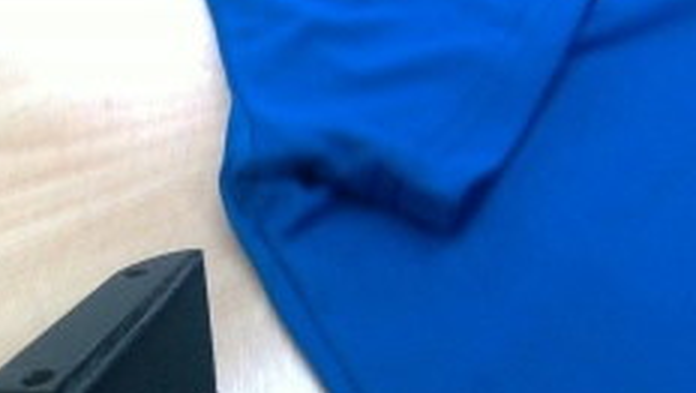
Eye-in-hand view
1. Give me the depth of the point at <70, 286>. Answer in mm. Number only.
154
2. Is the point at <604, 346> more remote from the camera than the point at <34, 382>? Reply YES or NO.
YES
3. Could you estimate how far the point at <670, 358> is from the camera? Answer in mm. Number only.
141
4. From the camera, how far is the point at <604, 76>? Answer in mm. Number only.
195
5. Determine the additional camera distance of the point at <601, 238> over the point at <94, 382>. Answer in mm. Number only.
92
6. Say how far the point at <70, 286> is from the point at <601, 238>. Answer in mm. Number only.
128
7. What's the spatial distance between the point at <94, 382> and the point at <604, 76>? Answer in mm. Number only.
174
